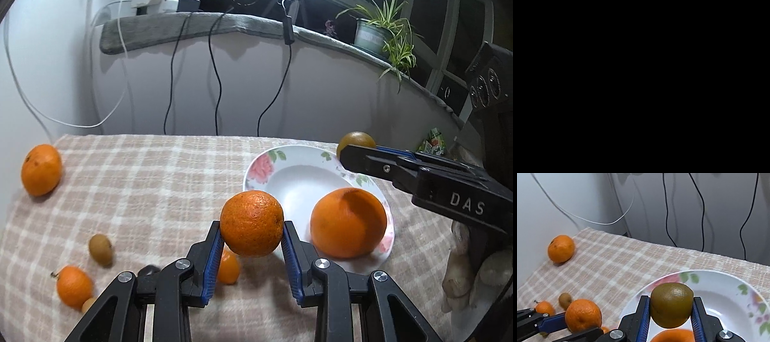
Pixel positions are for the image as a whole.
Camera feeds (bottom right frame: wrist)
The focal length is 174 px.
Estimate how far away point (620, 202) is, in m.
0.577
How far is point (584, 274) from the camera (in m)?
0.311
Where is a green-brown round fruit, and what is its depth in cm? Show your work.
Location: (672, 305)
Edges: (649, 304), (692, 307)
Size in pixels = √((692 - 649)² + (307 - 304)²) = 43 px
Physical size ≈ 2.8 cm
Distance from the camera = focal length × physical size / size in pixels = 174 × 2.8 / 43 = 11.3 cm
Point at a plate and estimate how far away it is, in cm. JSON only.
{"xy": [735, 302], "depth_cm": 19.2}
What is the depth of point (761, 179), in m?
0.310
